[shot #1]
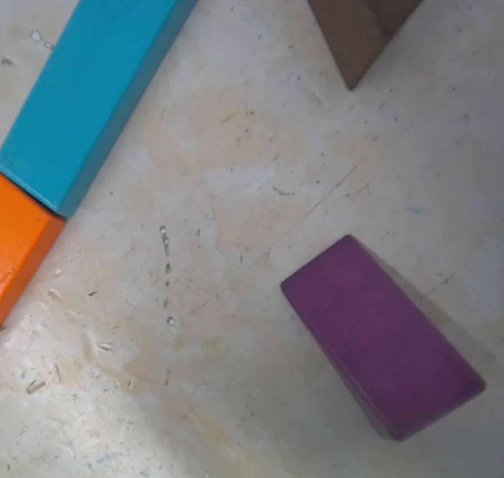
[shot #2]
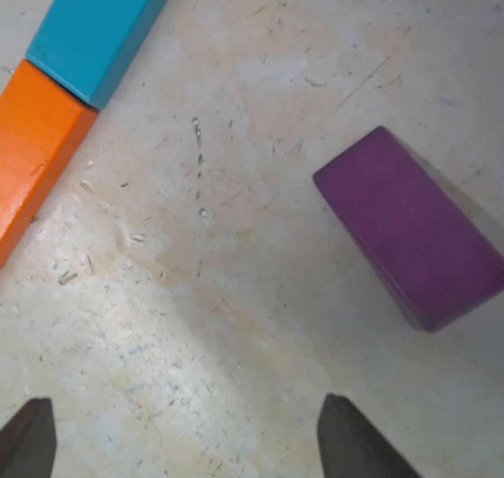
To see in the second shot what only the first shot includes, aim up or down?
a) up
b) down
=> a
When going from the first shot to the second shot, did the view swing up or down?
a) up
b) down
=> b
